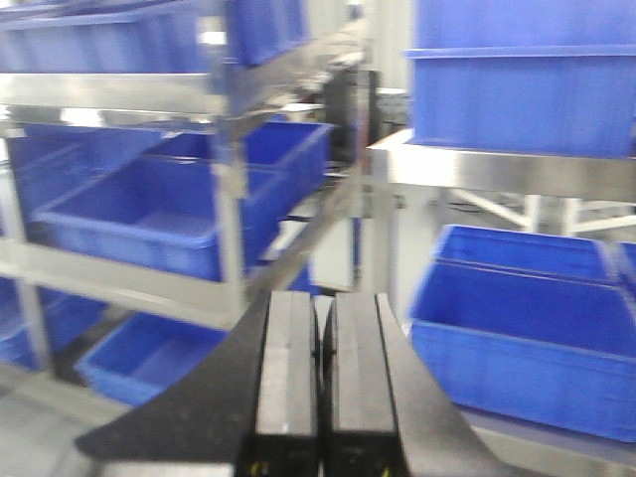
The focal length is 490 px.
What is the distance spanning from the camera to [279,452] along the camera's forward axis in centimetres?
7.2

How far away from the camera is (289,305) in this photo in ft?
0.35

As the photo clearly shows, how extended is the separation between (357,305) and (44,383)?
5.507 ft

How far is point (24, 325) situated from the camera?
4.848 feet

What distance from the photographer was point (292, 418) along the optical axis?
7.5 centimetres

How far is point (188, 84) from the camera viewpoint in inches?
33.42

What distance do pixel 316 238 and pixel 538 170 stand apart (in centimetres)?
63.6

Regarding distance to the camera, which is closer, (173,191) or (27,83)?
(27,83)

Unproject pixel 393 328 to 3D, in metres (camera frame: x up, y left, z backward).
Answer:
(-0.023, -0.018, -0.100)

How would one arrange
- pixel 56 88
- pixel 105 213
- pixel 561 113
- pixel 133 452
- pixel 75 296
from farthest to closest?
pixel 75 296
pixel 105 213
pixel 56 88
pixel 561 113
pixel 133 452

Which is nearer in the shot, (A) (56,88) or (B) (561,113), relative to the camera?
(B) (561,113)

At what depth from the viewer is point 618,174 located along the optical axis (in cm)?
69.9

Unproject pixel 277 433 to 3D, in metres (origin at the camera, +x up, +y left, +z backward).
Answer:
(-0.032, 0.004, -0.072)

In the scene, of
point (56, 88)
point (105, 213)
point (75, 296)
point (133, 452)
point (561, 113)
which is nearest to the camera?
point (133, 452)

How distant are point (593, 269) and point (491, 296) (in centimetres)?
24.9

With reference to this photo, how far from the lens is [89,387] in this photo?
144.3 cm

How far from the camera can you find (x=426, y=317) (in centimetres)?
113.7

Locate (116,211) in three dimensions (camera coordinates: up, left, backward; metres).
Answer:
(0.013, 0.471, -1.224)

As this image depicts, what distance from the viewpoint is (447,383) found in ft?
3.17

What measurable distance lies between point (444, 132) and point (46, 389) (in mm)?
1364

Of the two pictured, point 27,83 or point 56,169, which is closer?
point 27,83

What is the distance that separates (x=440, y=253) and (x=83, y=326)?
3.745ft

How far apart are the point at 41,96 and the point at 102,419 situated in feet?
2.87
